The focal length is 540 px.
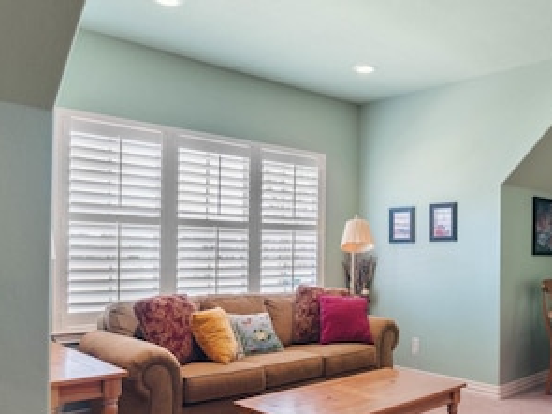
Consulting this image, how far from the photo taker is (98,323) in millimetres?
3736

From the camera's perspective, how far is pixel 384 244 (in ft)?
17.0

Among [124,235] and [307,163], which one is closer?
[124,235]

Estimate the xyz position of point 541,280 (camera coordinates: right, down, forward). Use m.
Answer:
(2.46, 0.67, 4.70)

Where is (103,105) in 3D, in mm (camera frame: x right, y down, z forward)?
(-1152, -676, 3955)

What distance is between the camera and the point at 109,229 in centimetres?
393

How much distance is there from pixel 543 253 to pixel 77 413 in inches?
159

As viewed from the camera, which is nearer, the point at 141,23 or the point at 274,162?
the point at 141,23

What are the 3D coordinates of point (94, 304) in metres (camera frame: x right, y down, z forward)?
(-1.22, 0.68, 3.83)

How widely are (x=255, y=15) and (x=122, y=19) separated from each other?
86 centimetres

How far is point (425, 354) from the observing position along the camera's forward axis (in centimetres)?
475

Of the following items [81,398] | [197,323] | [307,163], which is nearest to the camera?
[81,398]

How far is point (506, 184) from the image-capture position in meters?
4.31

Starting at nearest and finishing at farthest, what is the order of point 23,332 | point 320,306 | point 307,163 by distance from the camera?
1. point 23,332
2. point 320,306
3. point 307,163

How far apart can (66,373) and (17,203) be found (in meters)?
0.87

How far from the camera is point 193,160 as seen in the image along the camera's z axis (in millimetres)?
4355

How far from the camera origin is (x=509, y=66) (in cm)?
424

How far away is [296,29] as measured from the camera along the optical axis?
3692mm

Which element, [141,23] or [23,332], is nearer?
[23,332]

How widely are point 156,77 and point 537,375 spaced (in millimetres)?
4091

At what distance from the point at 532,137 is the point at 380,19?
163 centimetres

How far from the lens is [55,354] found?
295 centimetres

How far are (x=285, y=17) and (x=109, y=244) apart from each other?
193cm
